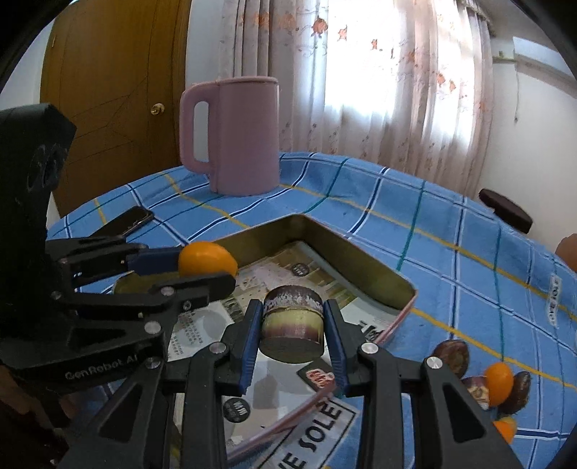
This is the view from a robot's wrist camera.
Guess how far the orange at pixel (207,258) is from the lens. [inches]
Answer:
Around 5.2 in.
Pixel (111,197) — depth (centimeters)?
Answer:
31.5 cm or so.
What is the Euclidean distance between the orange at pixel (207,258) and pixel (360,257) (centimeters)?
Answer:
Roughly 12.5 cm.
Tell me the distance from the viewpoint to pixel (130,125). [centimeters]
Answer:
Its depth is about 66.7 cm.
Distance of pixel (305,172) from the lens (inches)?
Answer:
It's roughly 16.7 in from the lens.
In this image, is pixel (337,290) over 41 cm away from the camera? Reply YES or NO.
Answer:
NO
